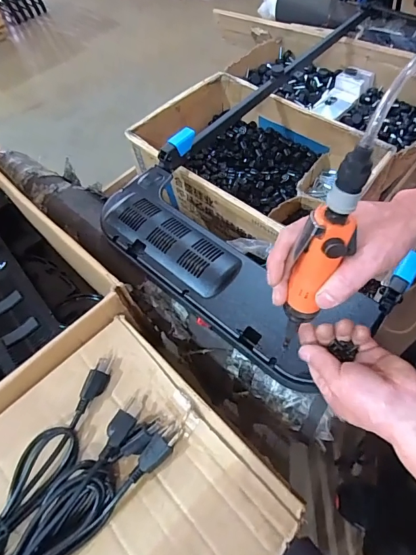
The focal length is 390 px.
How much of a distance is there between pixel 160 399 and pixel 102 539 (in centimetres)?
14.3

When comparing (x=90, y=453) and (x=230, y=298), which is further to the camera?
(x=230, y=298)

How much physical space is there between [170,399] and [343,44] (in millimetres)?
1036

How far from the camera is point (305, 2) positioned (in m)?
1.143

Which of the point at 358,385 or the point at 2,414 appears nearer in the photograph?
the point at 358,385

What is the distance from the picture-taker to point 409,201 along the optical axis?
36.2 centimetres

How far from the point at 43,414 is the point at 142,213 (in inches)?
12.44

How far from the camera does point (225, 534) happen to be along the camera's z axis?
44.1 centimetres

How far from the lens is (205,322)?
0.585 m

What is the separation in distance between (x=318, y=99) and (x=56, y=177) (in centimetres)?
72.3

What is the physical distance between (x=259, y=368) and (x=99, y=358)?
0.704 feet

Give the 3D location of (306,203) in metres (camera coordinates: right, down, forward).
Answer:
(0.222, -0.171, 0.839)

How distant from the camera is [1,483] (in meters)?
0.499

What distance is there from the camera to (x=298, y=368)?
51.6 centimetres

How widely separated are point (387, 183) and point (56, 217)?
0.740 metres

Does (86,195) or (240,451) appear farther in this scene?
(86,195)

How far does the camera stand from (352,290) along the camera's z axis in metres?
0.348

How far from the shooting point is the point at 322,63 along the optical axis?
3.454 ft

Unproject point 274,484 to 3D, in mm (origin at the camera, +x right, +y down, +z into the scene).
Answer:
(74, 216, 452)

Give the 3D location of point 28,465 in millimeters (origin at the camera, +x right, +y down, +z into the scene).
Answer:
(-200, 205, 498)

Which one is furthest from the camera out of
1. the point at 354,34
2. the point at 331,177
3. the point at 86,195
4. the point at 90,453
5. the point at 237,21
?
the point at 237,21

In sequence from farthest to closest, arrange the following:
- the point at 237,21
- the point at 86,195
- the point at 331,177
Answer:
1. the point at 237,21
2. the point at 331,177
3. the point at 86,195

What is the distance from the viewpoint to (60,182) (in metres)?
0.811
